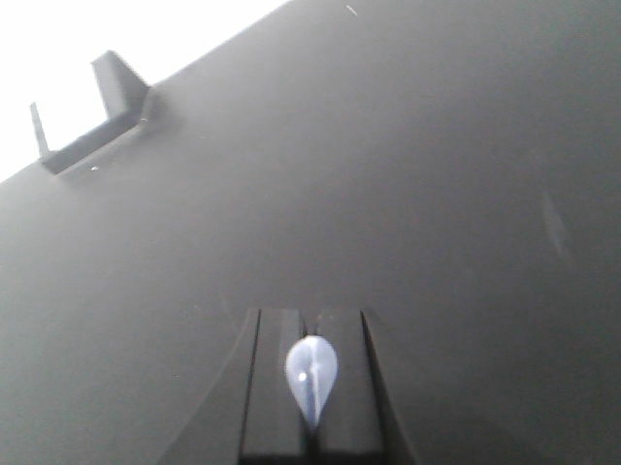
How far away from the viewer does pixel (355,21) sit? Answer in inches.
approx. 18.6 in
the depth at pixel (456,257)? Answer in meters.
approx. 0.251 m
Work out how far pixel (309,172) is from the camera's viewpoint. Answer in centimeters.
approx. 35.8 cm
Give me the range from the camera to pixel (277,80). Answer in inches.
approx. 18.8 in
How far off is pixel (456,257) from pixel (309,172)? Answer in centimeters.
approx. 14.3 cm
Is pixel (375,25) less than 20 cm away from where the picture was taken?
no
